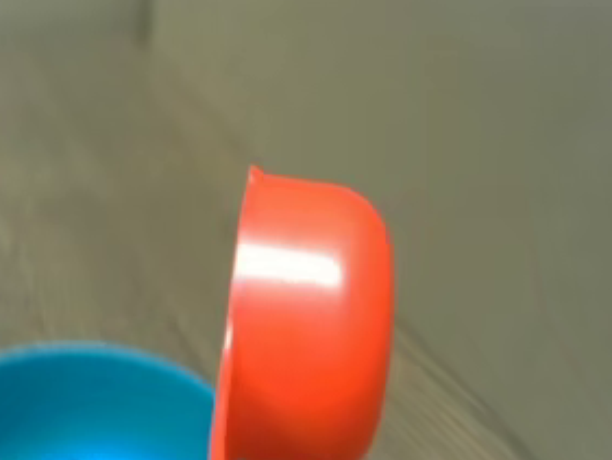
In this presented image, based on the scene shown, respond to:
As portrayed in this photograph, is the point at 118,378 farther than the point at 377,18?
No

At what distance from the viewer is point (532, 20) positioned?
40.3cm

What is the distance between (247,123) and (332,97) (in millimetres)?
168

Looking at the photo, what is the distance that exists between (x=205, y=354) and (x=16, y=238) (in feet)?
0.647

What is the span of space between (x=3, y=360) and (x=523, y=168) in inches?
11.79

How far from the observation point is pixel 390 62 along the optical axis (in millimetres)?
513

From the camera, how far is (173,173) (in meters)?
0.681

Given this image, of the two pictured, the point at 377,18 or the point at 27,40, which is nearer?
the point at 377,18

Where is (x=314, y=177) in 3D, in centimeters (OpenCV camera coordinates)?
(0.6, -4.5, 62.8)

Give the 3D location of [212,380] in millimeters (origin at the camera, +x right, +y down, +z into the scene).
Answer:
(-62, 99, 457)

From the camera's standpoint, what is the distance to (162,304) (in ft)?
1.689

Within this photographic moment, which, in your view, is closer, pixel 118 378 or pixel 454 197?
pixel 118 378

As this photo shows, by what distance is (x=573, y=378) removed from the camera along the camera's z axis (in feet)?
1.348

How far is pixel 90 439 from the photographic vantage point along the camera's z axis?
1.069 feet

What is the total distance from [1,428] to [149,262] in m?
0.254

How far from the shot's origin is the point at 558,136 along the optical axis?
0.397m

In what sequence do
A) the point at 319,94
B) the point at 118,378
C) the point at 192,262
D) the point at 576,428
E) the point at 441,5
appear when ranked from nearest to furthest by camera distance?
1. the point at 118,378
2. the point at 576,428
3. the point at 441,5
4. the point at 192,262
5. the point at 319,94

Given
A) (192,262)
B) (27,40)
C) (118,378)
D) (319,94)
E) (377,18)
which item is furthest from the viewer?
(27,40)

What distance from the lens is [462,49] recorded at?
450mm

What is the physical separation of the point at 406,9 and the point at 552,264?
0.648 feet

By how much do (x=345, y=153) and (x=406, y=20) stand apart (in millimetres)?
123

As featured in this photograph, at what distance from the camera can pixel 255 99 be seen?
27.62 inches

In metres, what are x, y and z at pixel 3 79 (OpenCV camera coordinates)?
(-0.352, -0.174, 0.805)
